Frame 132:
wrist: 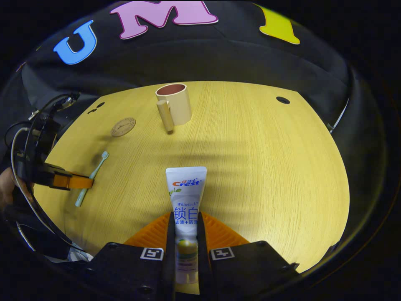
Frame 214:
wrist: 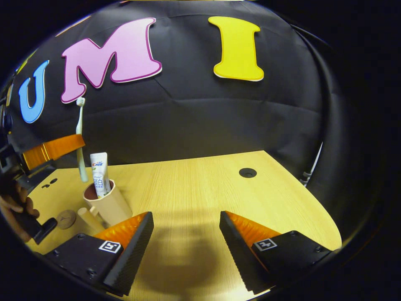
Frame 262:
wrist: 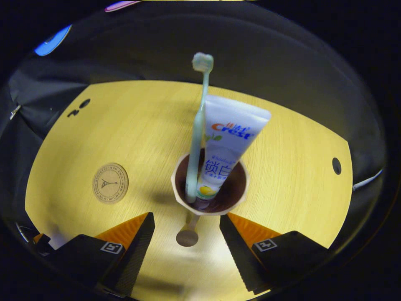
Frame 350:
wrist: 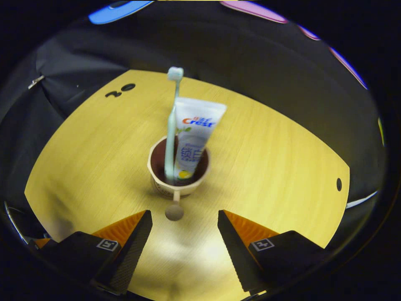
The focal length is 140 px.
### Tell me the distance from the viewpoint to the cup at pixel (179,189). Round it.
15 cm

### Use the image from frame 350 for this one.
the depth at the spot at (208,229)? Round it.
21 cm

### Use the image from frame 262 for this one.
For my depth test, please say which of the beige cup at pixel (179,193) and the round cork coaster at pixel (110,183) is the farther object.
the round cork coaster

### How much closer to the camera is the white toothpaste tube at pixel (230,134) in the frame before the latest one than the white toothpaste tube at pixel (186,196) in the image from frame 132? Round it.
4 cm

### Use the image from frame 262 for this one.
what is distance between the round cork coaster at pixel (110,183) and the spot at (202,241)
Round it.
21 cm

